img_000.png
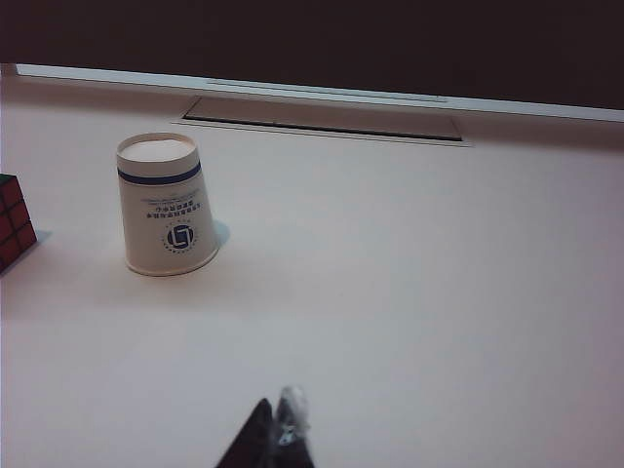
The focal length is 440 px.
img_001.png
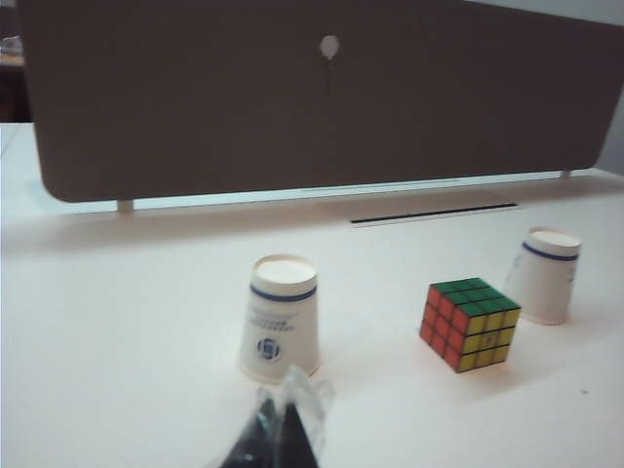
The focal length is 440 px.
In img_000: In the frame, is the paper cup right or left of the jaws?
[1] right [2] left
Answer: [2]
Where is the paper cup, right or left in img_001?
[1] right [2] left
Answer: [1]
